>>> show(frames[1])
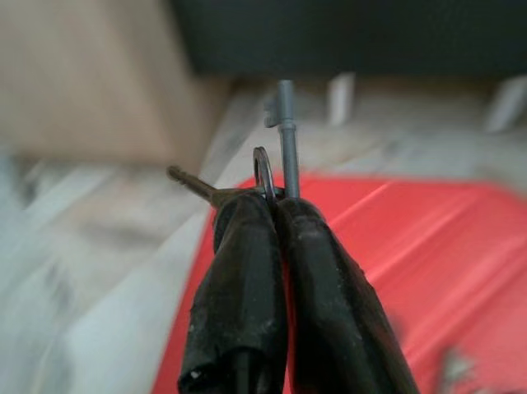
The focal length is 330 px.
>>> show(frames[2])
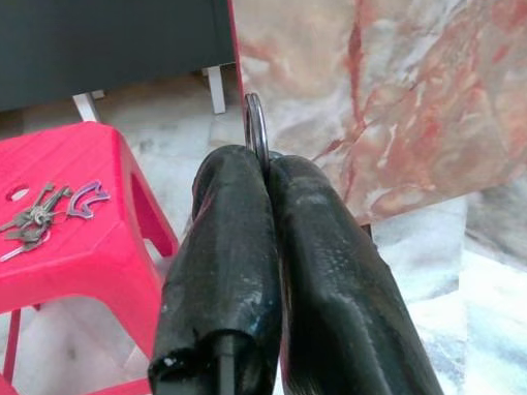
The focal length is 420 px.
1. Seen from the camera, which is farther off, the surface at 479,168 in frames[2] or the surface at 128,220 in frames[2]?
the surface at 479,168 in frames[2]
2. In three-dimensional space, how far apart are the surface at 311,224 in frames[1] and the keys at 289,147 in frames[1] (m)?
0.048 metres
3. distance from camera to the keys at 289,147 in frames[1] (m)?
0.116 metres
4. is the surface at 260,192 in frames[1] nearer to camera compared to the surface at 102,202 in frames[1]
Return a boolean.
true
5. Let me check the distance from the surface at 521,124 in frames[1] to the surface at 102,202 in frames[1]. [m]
1.138 metres
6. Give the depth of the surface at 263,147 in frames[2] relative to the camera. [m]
0.096 metres
